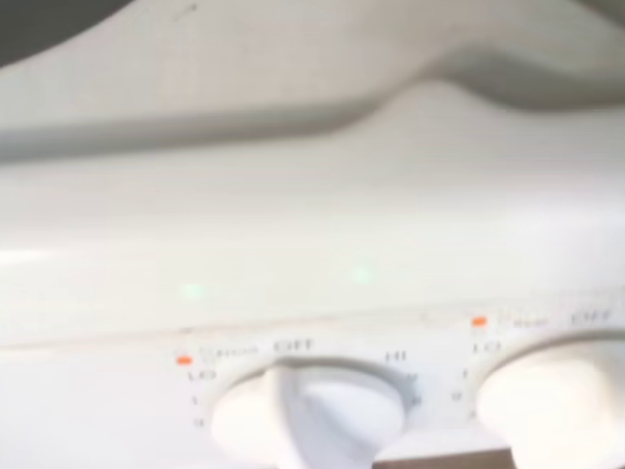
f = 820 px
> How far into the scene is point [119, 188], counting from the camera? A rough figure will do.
16 cm.
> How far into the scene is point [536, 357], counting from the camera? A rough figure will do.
19 cm.
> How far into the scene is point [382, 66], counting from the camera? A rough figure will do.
18 cm.
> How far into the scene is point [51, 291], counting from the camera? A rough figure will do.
17 cm.
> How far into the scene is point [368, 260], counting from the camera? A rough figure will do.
17 cm.
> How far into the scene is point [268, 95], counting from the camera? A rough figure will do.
18 cm.
